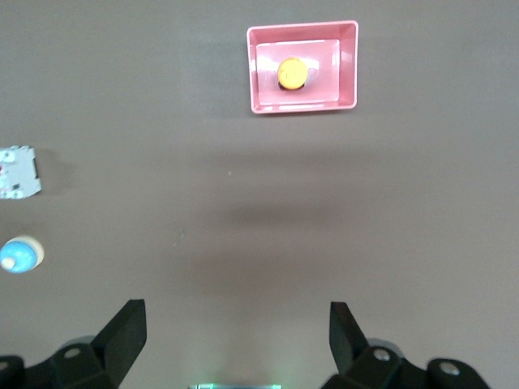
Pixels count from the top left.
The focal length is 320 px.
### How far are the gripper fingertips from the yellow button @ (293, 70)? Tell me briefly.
About 13.0 in straight-line.

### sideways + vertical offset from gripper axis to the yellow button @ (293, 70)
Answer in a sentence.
It's 2.1 in to the right and 7.6 in up in the gripper's frame.

